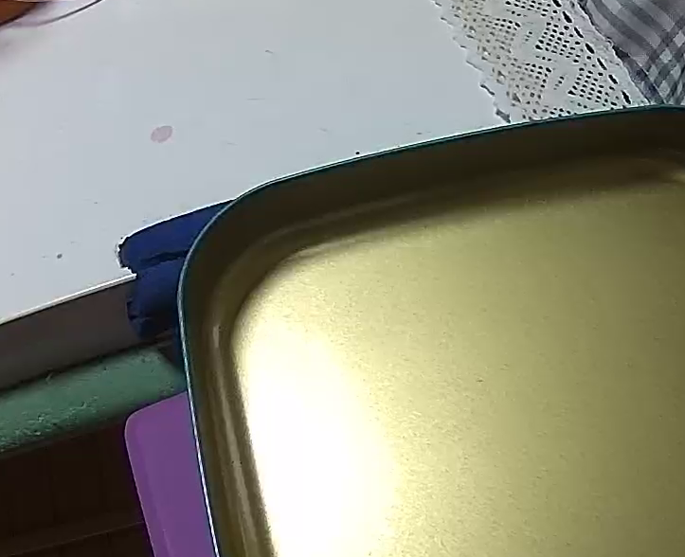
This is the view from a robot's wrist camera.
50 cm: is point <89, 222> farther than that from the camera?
nope

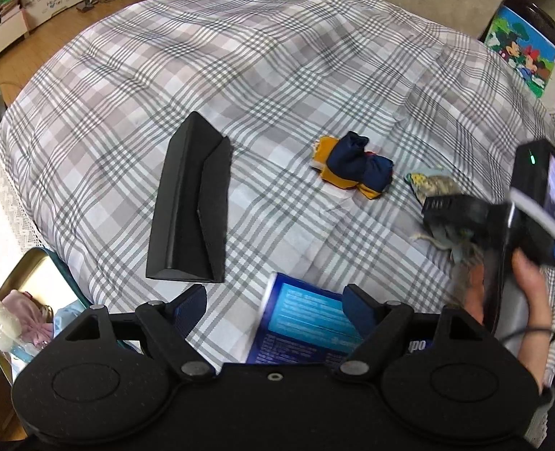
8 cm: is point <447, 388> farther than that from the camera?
nope

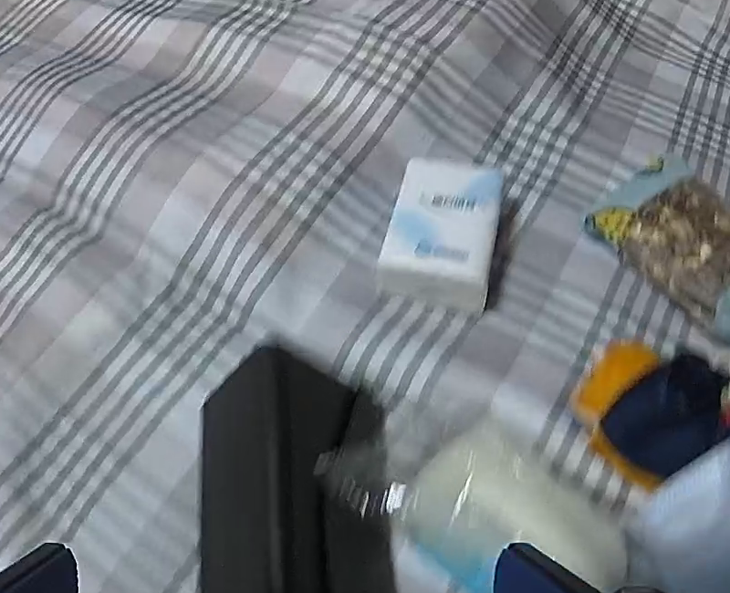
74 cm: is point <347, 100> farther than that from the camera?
nope

